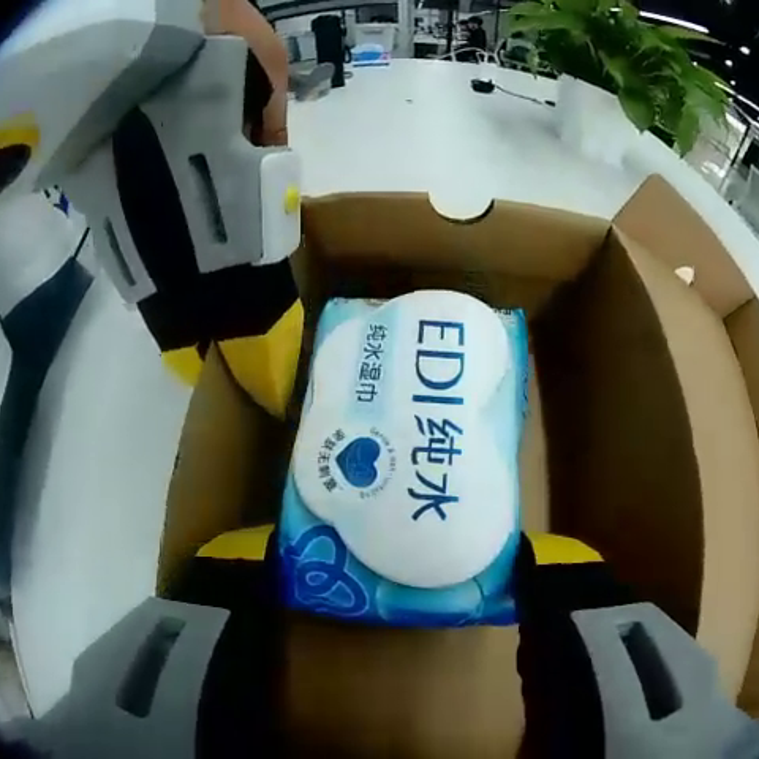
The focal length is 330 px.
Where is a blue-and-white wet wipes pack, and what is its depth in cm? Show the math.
Location: (404, 419)
Endpoints: (293, 452), (518, 462)
Size in pixels = √((518 - 293)² + (462 - 452)²) = 225 px
True size ≈ 7.5 cm
Depth = focal length × true size / size in pixels = 330 × 7.5 / 225 = 11.0 cm
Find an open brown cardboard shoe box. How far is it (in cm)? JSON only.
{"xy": [649, 364], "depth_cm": 9.8}
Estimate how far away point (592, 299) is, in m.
0.141
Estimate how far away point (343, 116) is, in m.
0.421
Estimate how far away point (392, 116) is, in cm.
41.3
